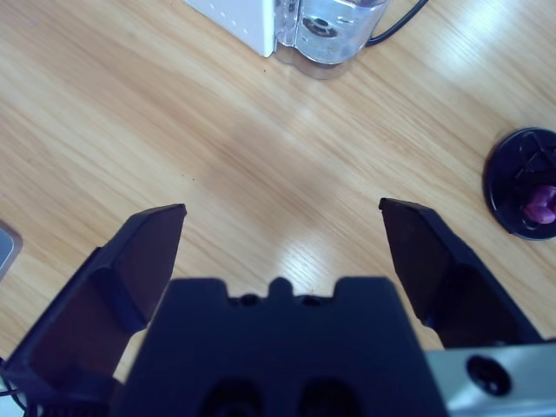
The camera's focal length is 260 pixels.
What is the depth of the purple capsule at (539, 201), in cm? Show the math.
Real size ≈ 3.2 cm
Endpoints: (539, 186), (539, 223)
Apparent size = 223 - 186 = 37 px
Distance from the camera = focal length × real size / apparent size = 260 × 3.2 / 37 = 22.5 cm
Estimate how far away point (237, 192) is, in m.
0.242
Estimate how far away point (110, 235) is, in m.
0.236
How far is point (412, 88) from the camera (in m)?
0.248
